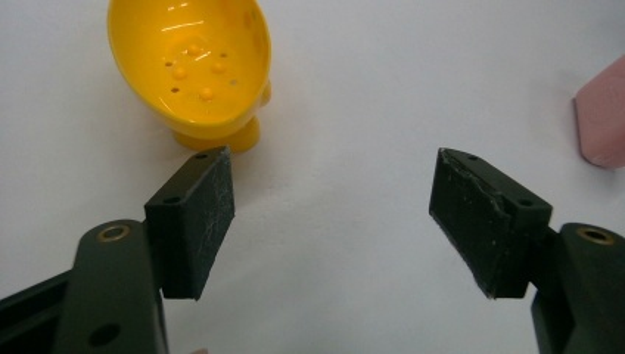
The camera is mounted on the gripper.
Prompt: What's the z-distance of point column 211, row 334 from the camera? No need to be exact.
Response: Somewhere near 14 centimetres.

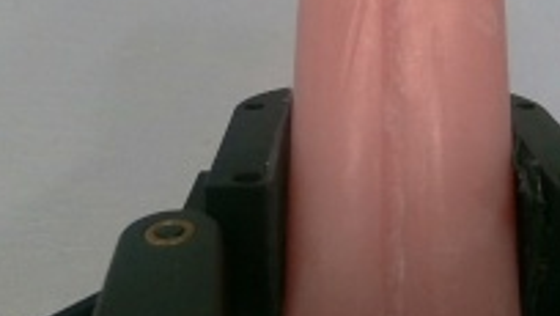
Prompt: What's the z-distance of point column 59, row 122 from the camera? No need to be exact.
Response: Somewhere near 13 centimetres.

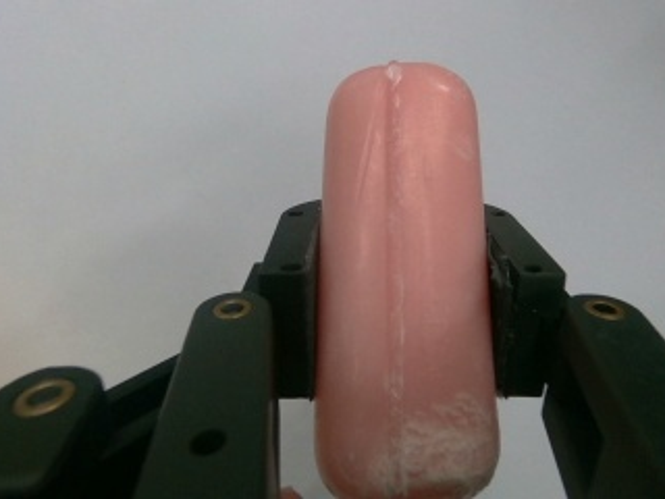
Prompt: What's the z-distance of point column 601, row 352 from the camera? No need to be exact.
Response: Somewhere near 6 centimetres.

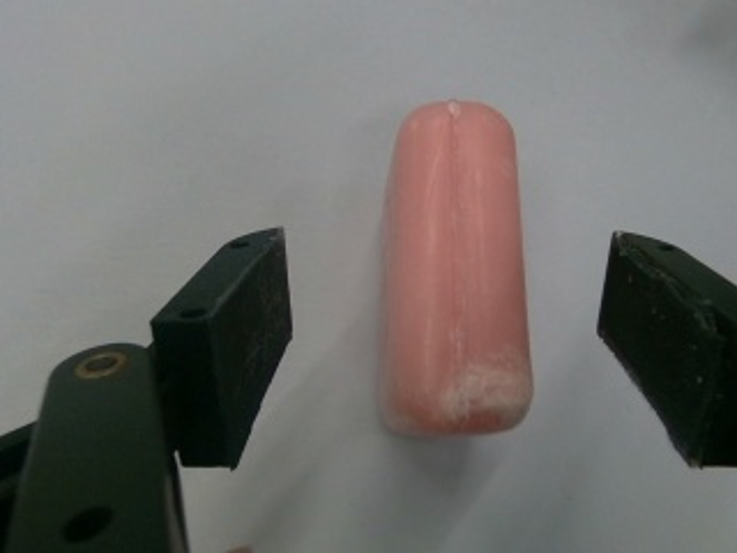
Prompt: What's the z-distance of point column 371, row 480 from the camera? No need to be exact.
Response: Somewhere near 14 centimetres.

